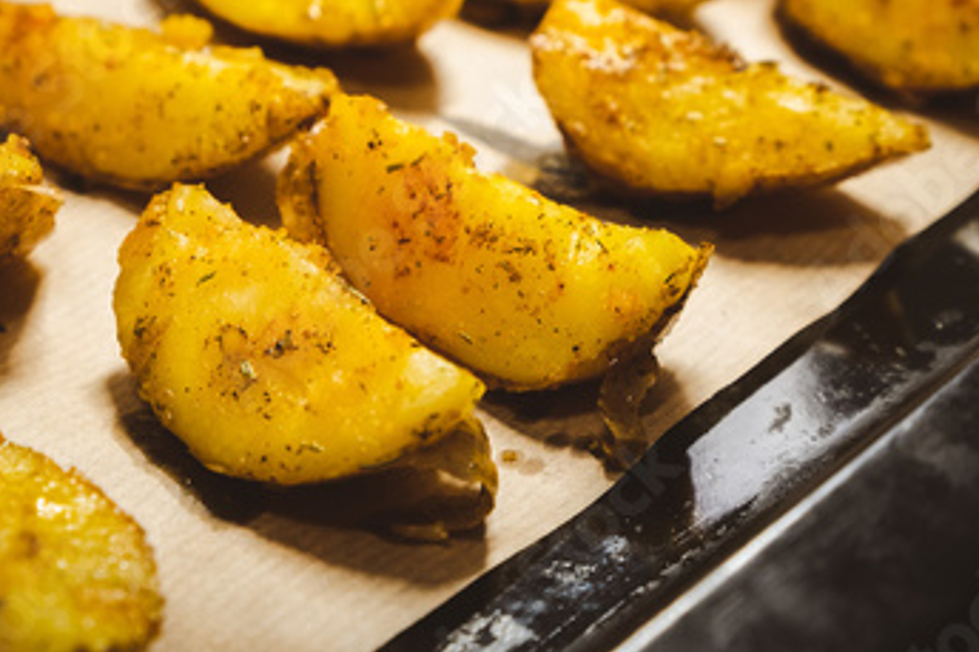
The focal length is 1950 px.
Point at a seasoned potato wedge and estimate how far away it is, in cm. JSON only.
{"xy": [479, 254], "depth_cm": 31.5}
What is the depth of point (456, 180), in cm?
32.1
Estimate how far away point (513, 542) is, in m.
0.294
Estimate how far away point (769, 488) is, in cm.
30.4
